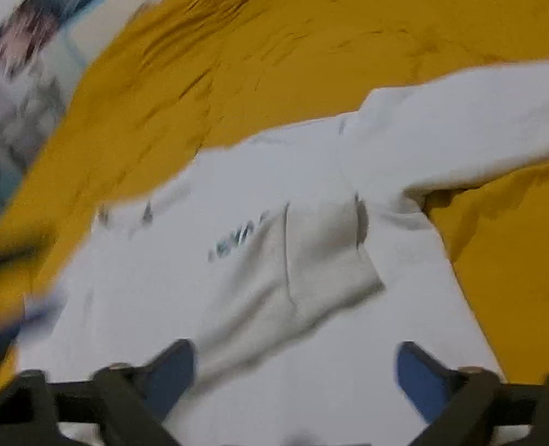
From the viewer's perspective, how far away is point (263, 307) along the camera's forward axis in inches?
9.75

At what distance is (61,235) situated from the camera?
55.6cm

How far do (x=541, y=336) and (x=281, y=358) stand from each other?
0.135m

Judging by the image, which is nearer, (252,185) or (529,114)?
(529,114)

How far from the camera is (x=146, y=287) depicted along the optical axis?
33.6 centimetres

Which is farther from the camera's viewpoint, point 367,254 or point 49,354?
point 49,354

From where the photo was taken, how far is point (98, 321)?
1.115ft

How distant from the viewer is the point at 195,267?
0.318m

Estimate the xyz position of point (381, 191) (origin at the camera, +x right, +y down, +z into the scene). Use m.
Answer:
(0.073, -0.022, 0.273)

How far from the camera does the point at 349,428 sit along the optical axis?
0.165 metres

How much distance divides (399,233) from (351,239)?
3.2 centimetres

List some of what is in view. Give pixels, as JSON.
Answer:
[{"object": "white long-sleeved sweatshirt", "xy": [257, 319]}]

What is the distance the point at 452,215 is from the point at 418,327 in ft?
0.261

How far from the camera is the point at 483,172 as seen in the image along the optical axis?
0.768 ft

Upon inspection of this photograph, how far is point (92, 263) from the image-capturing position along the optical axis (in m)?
0.422

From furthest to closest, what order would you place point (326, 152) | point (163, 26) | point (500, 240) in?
point (163, 26) → point (326, 152) → point (500, 240)

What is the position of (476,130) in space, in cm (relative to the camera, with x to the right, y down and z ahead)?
(14.2, -6.8, 26.0)

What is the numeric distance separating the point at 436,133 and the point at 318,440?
222 millimetres
